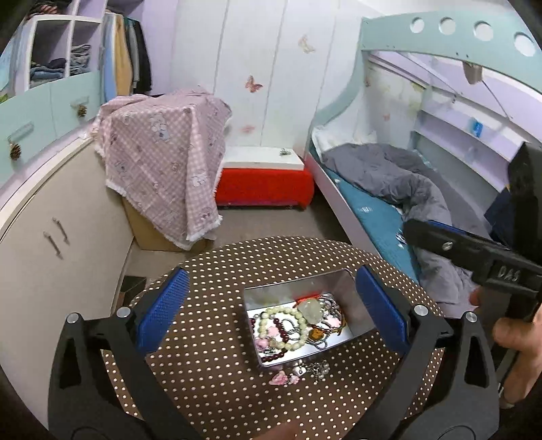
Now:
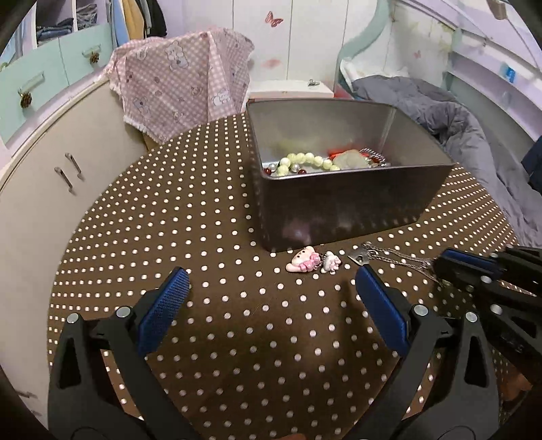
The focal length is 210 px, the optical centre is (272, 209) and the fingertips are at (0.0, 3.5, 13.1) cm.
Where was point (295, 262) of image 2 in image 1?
[274, 380]
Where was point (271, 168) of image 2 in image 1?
[256, 318]
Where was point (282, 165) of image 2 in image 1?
[263, 319]
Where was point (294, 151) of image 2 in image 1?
[271, 302]
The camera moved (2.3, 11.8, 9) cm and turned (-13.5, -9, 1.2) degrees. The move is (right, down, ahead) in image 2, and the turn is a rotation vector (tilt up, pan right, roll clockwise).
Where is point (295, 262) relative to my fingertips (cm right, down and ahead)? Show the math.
Same point in image 1: (274, 380)
Lens distortion: too large to triangulate
Depth by eye ≈ 13.1 cm
Right of the camera = (x - centre x) × depth / focal length = (295 - 272) × 13.1 / 210 = 1.4 cm
Down from the camera = (y - centre y) × depth / focal length = (262 - 209) × 13.1 / 210 = 3.3 cm
From the fingertips = (right, down, depth) - fingertips = (1.4, 3.3, 13.1) - (0.0, 3.5, 13.1) = (1.4, -0.2, 0.0) cm
Between the fingers? yes
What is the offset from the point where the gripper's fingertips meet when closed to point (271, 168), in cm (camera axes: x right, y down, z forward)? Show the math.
Same point in image 1: (256, 318)
Lens distortion: too large to triangulate
Depth by eye ≈ 18.7 cm
Right of the camera = (x - centre x) × depth / focal length = (271 - 272) × 18.7 / 210 = -0.1 cm
Down from the camera = (y - centre y) × depth / focal length = (168 - 209) × 18.7 / 210 = -3.7 cm
From the fingertips = (right, down, depth) - fingertips = (-0.1, -3.7, 18.7) - (0.0, 3.5, 13.1) = (-0.1, -7.2, 5.6) cm
Between the fingers? no
